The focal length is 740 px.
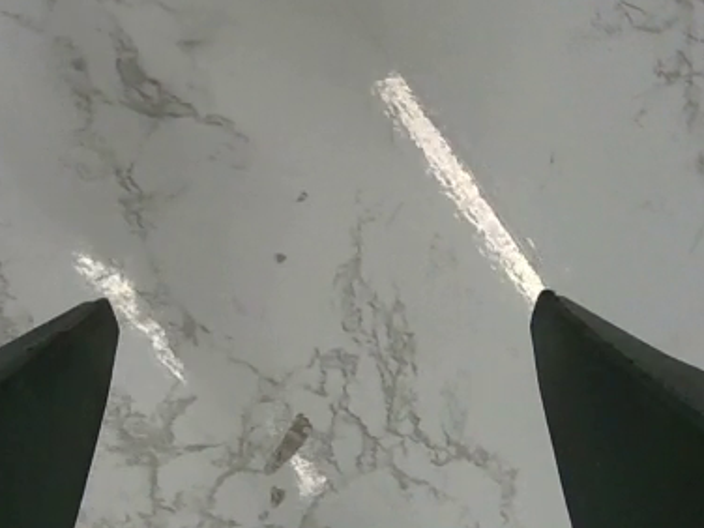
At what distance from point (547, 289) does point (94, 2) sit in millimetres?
188

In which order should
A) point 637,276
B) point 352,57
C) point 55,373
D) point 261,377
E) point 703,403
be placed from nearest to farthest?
point 703,403, point 55,373, point 352,57, point 261,377, point 637,276

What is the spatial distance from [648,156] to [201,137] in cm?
16.6

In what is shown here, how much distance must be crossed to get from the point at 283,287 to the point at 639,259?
13.9 cm

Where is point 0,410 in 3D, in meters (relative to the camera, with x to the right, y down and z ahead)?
(-0.047, 0.020, 0.097)

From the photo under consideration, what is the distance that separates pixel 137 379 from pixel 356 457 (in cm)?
8.8

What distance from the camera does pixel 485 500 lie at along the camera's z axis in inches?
11.86

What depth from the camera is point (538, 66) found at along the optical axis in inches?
10.20

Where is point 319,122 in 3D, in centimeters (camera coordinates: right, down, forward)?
(-1.1, -4.8, 24.7)

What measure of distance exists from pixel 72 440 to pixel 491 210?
18.2cm

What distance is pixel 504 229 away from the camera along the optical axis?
0.893ft

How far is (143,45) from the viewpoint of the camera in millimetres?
228

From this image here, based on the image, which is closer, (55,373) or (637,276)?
(55,373)

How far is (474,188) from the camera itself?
0.266 m

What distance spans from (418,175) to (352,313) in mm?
55

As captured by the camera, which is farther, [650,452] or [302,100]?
[302,100]

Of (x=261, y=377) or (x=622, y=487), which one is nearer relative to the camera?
(x=622, y=487)

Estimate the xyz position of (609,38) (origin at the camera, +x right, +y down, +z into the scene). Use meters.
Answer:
(0.093, -0.081, 0.262)

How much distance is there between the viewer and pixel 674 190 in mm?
284

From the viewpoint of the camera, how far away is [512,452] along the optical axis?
298mm

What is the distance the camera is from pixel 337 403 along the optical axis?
0.904 feet

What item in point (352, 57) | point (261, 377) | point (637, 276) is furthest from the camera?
point (637, 276)

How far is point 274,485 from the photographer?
27.9 centimetres
